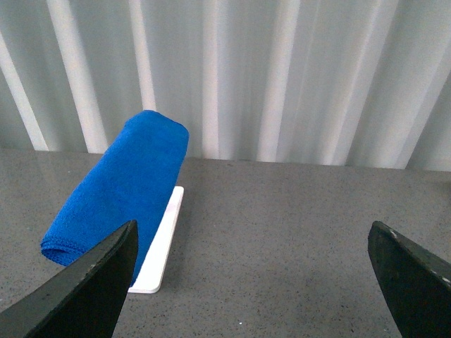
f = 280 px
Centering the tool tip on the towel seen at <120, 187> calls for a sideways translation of 13.6 cm left.
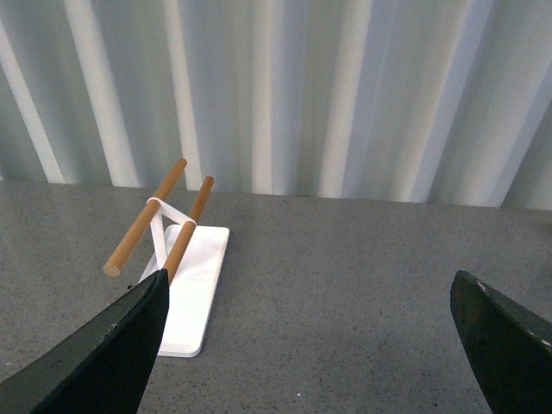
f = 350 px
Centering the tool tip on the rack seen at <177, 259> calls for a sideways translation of 10.9 cm left.
